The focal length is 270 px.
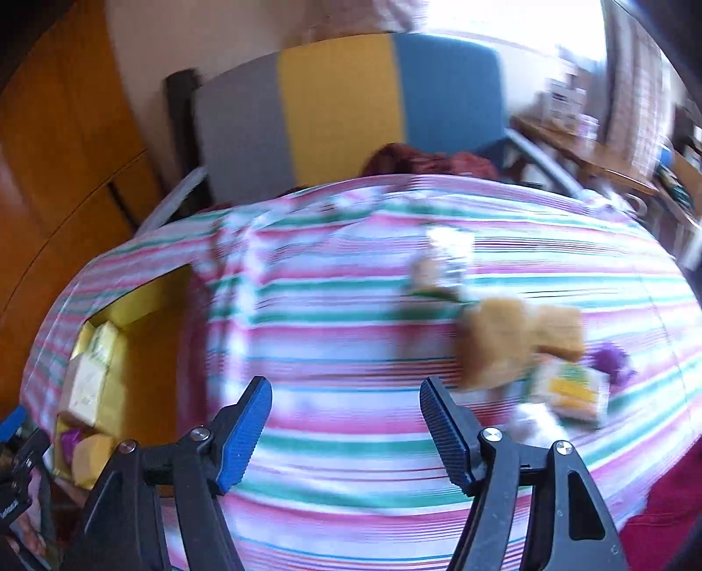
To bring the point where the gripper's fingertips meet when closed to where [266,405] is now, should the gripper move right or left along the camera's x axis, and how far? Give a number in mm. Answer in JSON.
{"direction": "left", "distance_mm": 36}

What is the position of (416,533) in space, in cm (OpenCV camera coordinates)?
(5.4, 17.2, 14.6)

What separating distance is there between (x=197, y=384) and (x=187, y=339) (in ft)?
0.15

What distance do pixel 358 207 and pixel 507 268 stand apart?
230 millimetres

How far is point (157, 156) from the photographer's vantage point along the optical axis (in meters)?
1.04

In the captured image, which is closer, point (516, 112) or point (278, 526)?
point (278, 526)

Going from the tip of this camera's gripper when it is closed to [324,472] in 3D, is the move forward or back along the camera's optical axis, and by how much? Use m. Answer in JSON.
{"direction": "forward", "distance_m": 0.059}

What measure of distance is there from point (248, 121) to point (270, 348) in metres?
0.88

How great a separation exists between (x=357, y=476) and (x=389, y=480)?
0.085 feet

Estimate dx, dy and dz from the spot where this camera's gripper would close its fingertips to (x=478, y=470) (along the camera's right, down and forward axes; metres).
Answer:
(0.037, 0.011, -0.069)

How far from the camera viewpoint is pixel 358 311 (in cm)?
29.0

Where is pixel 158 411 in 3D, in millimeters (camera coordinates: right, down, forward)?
(-217, 122, 241)

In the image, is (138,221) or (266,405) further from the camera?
(138,221)

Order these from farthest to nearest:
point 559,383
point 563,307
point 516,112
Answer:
point 516,112
point 563,307
point 559,383

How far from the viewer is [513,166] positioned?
973 millimetres

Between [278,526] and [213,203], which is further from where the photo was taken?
[213,203]

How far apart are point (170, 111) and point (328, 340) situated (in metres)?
1.23

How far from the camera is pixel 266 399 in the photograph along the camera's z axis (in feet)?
0.36

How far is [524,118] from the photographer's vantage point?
0.77m

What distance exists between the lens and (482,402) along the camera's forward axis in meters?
0.21

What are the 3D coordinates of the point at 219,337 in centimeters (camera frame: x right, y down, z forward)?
(-14.5, 3.5, 28.6)

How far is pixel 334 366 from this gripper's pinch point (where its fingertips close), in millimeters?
125

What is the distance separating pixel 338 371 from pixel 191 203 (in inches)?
42.43

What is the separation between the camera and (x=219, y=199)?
947mm

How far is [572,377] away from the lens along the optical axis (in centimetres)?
18.0

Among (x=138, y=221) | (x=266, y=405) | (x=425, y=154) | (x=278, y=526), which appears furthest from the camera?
(x=138, y=221)

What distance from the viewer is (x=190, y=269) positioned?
12.24 inches
